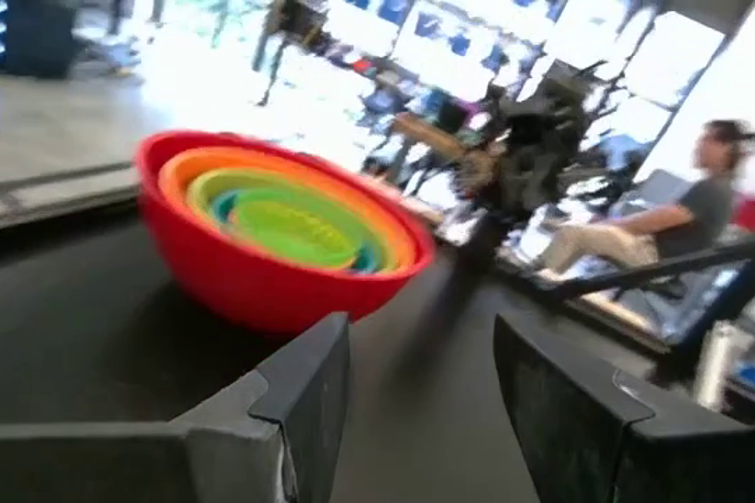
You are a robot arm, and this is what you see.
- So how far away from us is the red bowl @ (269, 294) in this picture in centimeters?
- Measured from the camera, the red bowl @ (269, 294) is 32.5 cm away.
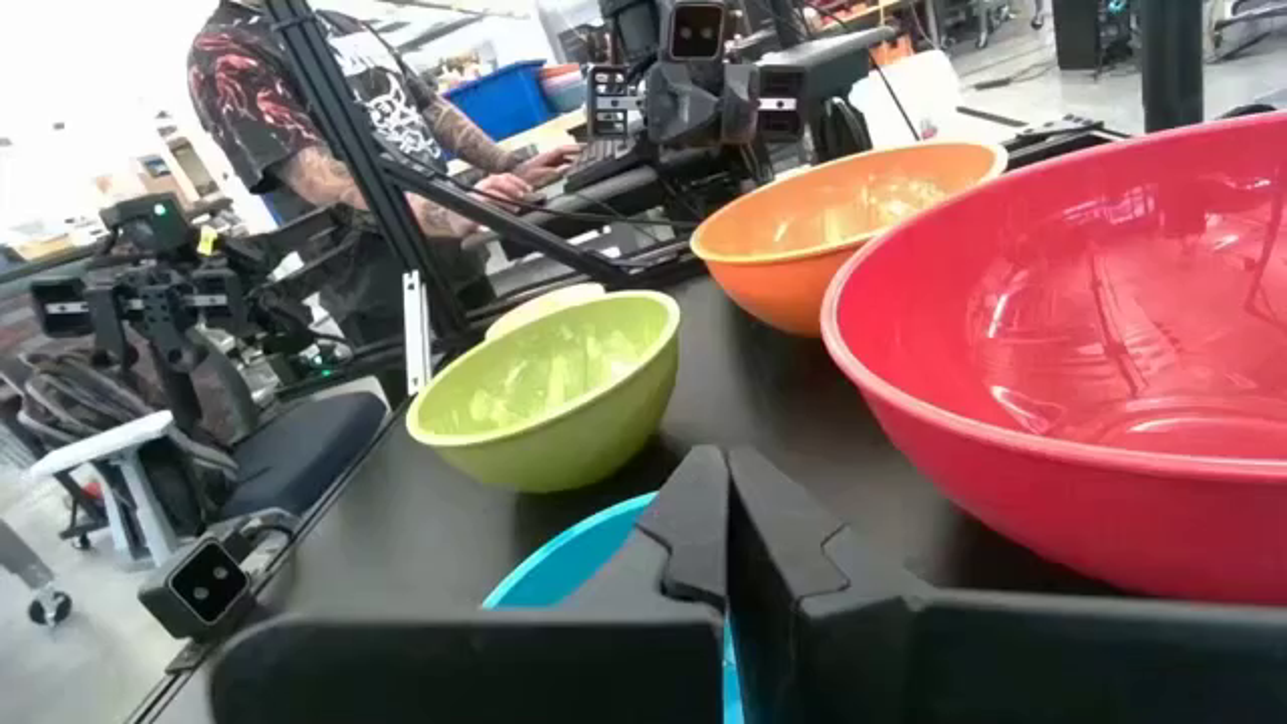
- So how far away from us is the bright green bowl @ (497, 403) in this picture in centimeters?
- Measured from the camera, the bright green bowl @ (497, 403) is 48.2 cm away.
